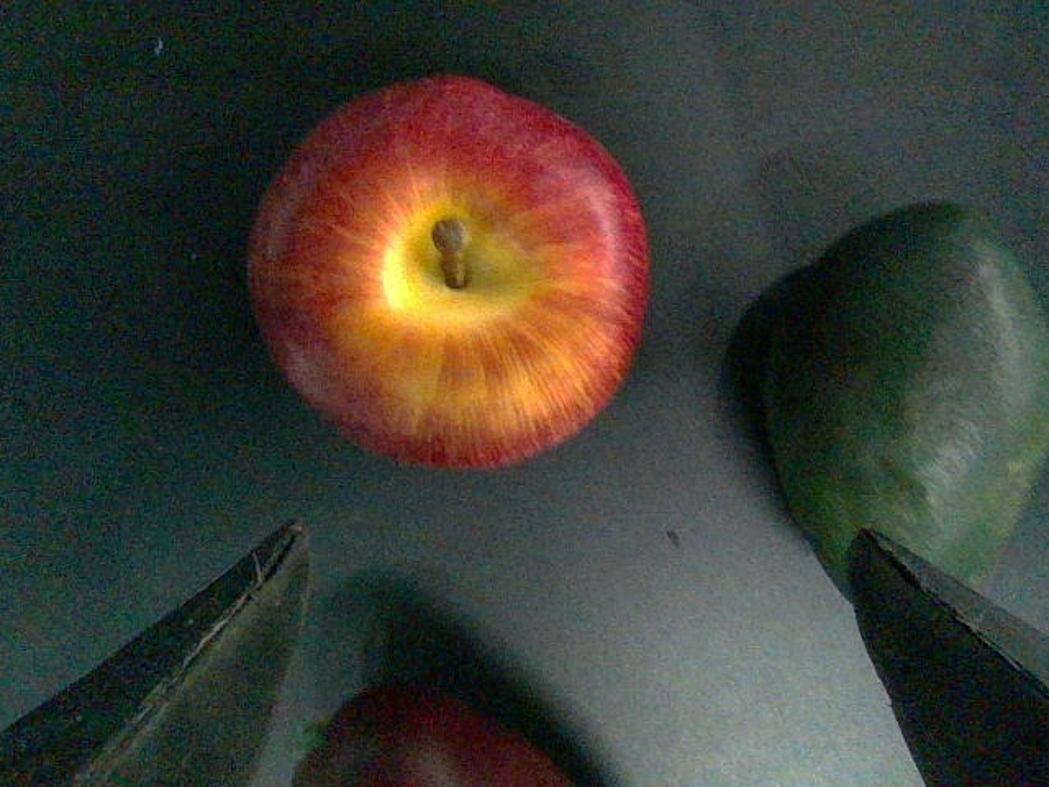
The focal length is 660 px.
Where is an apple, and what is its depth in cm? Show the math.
Position in the image: (446, 271)
Opposite edges: (263, 201), (635, 348)
Size in pixels = sqrt((635 - 263)^2 + (348 - 201)^2) = 400 px
Physical size: about 7.7 cm
Distance from the camera = focal length * physical size / size in pixels = 660 * 7.7 / 400 = 12.7 cm
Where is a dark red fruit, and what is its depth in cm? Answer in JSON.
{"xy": [418, 740], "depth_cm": 15.1}
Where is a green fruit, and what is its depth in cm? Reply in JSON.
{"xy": [910, 386], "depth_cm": 13.0}
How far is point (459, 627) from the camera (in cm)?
18.2
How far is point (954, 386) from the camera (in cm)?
12.7
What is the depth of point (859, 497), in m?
0.14
